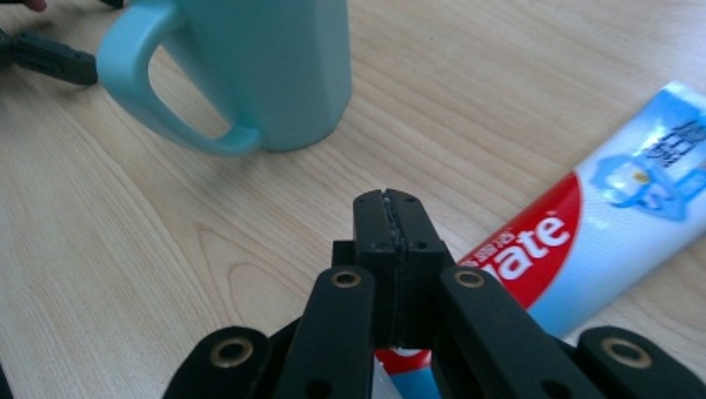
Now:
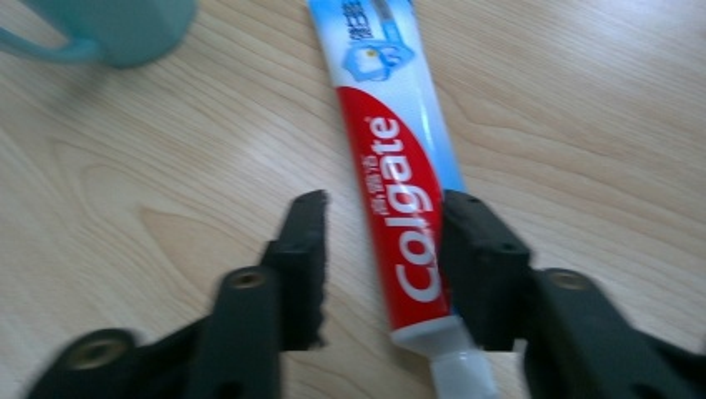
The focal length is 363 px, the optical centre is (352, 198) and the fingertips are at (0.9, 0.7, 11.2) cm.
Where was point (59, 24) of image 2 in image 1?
[226, 109]
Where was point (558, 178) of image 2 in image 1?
out of view
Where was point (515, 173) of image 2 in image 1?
out of view
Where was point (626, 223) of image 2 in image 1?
out of view
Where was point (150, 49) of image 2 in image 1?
[308, 136]
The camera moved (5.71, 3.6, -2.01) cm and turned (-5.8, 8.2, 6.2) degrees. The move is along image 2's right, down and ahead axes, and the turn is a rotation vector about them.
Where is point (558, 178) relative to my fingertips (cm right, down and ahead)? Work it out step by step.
Match in image 1: out of view, so can't triangulate
Depth ≈ 15.8 cm
Right of the camera = (x - centre x) × depth / focal length = (558 - 352) × 15.8 / 363 = 9.0 cm
Down from the camera = (y - centre y) × depth / focal length = (178 - 198) × 15.8 / 363 = -0.9 cm
From the fingertips = (right, down, depth) - fingertips = (9.0, -0.9, 15.8) - (0.9, 0.7, 11.2) = (8.1, -1.6, 4.6) cm
Would closing now pinch that exact spot? no
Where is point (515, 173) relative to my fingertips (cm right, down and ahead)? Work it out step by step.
Match in image 1: out of view, so can't triangulate
Depth ≈ 16.0 cm
Right of the camera = (x - centre x) × depth / focal length = (515 - 352) × 16.0 / 363 = 7.2 cm
Down from the camera = (y - centre y) × depth / focal length = (173 - 198) × 16.0 / 363 = -1.1 cm
From the fingertips = (right, down, depth) - fingertips = (7.2, -1.1, 16.0) - (0.9, 0.7, 11.2) = (6.3, -1.8, 4.8) cm
Would closing now pinch that exact spot? no
